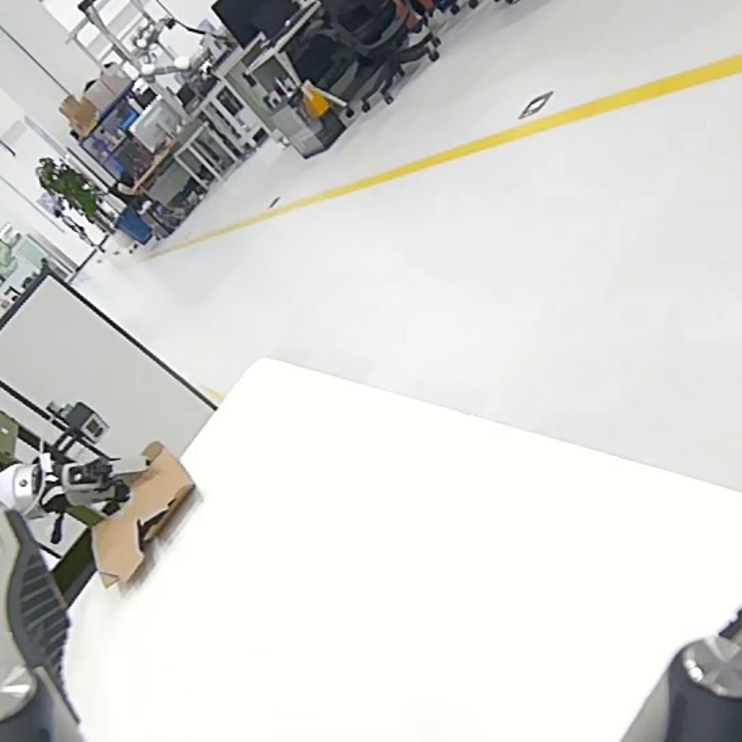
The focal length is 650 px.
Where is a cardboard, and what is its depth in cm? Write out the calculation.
Pixel: (164, 486)
Edges: (100, 577), (177, 457)
Apparent span = √((177 - 100)² + (577 - 457)²) = 143 px
Actual span ≈ 17.1 cm
Distance = focal length × actual span / apparent span = 650 × 17.1 / 143 = 77.7 cm
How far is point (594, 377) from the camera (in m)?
1.38
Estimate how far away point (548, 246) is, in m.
1.79
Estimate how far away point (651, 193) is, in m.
1.63
